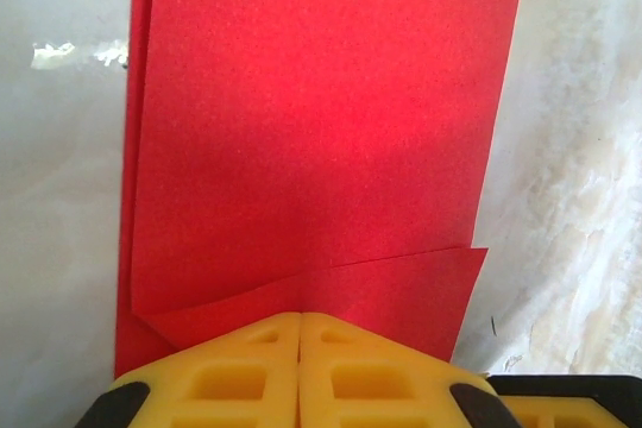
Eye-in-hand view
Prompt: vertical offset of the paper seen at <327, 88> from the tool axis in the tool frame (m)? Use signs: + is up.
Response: +0.047

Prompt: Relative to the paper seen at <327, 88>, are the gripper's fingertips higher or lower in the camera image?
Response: lower

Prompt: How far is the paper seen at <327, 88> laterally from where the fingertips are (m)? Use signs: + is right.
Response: +0.005

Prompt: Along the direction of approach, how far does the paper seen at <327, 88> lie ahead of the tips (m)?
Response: 0.013

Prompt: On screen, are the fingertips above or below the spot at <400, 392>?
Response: above

